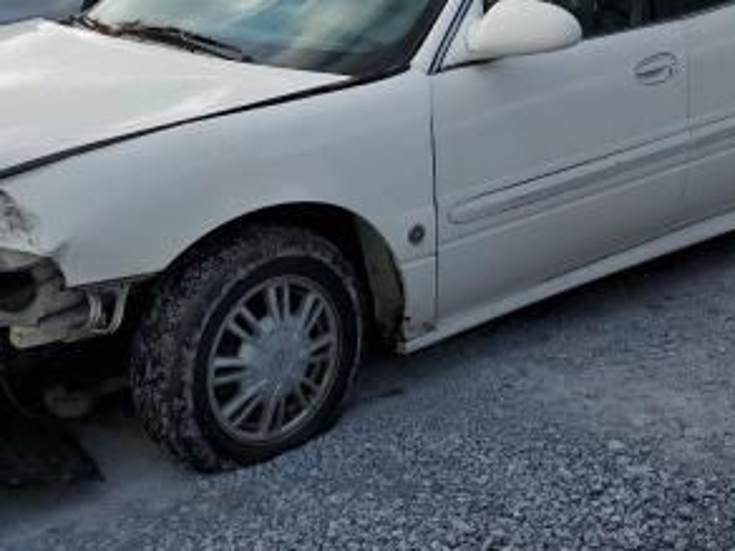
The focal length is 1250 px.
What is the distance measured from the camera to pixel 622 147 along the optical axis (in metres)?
4.02

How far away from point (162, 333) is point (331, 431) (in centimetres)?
67

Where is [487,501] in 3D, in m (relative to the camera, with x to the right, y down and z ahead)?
(0.29, 0.56, 3.21)

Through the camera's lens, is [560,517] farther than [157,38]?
No

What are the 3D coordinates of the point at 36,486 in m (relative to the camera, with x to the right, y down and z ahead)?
(-0.86, 0.55, 3.26)

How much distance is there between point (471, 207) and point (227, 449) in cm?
99

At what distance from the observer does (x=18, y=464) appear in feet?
10.8

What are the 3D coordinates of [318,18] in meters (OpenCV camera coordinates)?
(-0.14, -0.76, 3.62)

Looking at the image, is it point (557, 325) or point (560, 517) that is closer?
point (560, 517)

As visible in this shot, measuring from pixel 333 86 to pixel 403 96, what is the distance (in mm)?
207

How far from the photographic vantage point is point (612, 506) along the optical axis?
3.18 meters

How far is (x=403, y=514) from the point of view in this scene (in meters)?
3.14

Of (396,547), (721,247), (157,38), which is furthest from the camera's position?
(721,247)

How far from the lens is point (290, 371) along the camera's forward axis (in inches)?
132

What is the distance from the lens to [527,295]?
3.96m

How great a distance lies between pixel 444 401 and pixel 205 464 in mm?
828

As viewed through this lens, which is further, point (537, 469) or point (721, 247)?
point (721, 247)

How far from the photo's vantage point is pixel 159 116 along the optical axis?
3088 millimetres

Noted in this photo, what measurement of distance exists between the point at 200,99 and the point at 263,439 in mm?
909

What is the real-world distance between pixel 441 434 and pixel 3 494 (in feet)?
3.91

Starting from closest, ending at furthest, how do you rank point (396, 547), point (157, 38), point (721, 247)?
1. point (396, 547)
2. point (157, 38)
3. point (721, 247)

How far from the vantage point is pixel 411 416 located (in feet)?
12.0

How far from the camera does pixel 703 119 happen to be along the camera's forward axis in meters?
4.29
